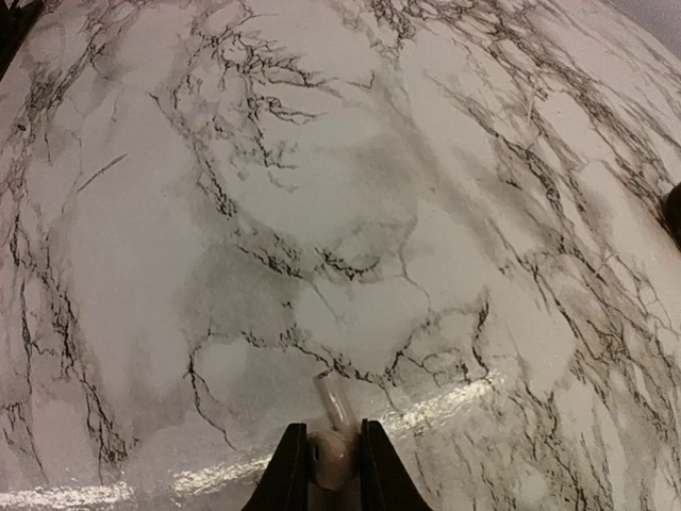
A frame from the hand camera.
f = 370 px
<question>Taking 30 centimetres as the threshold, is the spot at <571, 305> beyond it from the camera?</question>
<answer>no</answer>
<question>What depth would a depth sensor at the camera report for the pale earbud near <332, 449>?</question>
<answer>8.5 centimetres</answer>
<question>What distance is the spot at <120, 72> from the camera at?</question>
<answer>17.9 centimetres</answer>
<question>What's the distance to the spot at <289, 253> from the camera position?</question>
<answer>12.5 centimetres</answer>
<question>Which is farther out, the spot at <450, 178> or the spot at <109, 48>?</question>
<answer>the spot at <109, 48></answer>
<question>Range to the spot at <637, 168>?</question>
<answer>15.6 centimetres</answer>
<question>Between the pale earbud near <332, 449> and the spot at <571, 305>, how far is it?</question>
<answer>10.1 centimetres</answer>
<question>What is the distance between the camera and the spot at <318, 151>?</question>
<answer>14.7 centimetres</answer>
